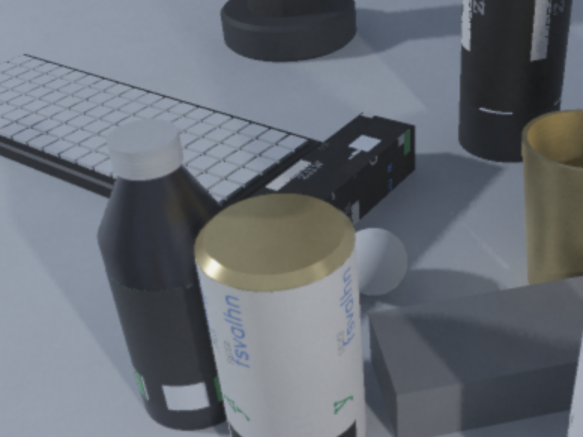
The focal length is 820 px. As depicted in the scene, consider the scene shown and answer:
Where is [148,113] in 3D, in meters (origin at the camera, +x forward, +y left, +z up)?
(0.678, 0.116, 0.085)

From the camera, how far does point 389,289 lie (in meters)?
0.471

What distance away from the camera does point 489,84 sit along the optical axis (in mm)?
572

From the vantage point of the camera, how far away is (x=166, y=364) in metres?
0.385

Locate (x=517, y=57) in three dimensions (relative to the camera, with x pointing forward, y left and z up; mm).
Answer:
(553, -155, 110)

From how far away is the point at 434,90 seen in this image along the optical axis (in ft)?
2.329

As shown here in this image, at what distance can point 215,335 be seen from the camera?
1.124 feet

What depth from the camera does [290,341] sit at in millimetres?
324

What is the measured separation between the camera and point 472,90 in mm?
586

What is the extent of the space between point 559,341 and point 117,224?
0.216m

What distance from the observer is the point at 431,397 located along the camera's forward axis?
37.5cm

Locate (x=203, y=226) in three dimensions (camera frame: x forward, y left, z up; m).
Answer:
(0.360, 0.038, -0.003)

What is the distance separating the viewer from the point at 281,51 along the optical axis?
2.551 feet

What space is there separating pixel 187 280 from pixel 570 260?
0.702 ft
